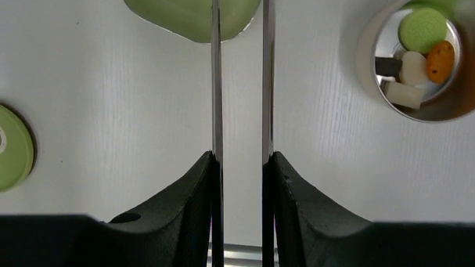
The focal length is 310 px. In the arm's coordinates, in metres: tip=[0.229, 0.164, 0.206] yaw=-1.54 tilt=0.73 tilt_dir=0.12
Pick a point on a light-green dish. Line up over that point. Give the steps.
Light-green dish: at (423, 28)
Going straight down, the gripper lands at: (258, 107)
Offset right in the picture ≈ 0.164 m
Offset up in the picture ≈ 0.084 m
Picture right, in the arm's axes = (cos(yaw), sin(yaw)) = (cos(-1.54), sin(-1.54)) = (0.031, -1.000)
Picture up, in the arm's axes = (-sin(yaw), cos(yaw)) = (1.000, 0.031)
Move = offset right × picture right + offset up × picture up = 0.164 × (0.031, -1.000) + 0.084 × (1.000, 0.031) = (0.089, -0.161) m
New position = tip + move = (0.229, 0.164) + (0.089, -0.161) = (0.318, 0.003) m
Length of the move = √(0.089² + (-0.161)²) = 0.184 m
Lined up already (within 0.02 m)? 0.184 ≥ 0.02, so no
